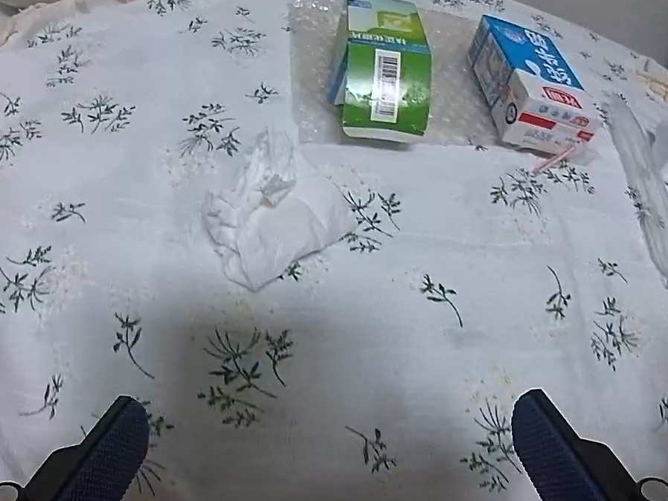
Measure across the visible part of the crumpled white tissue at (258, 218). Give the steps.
Physical span: about 5.7 cm
Edges: (217, 254), (312, 174)
Span in pixels = sqrt((312 - 217)^2 + (254 - 174)^2) = 124 px
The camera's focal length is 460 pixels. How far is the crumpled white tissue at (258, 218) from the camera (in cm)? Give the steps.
Depth = focal length * physical span / span in pixels = 460 * 5.7 / 124 = 21.1 cm
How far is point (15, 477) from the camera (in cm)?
13.5
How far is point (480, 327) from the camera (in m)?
0.209
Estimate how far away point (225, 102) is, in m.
0.260
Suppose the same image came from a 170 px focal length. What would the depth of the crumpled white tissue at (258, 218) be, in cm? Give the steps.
Depth = focal length * physical span / span in pixels = 170 * 5.7 / 124 = 7.8 cm
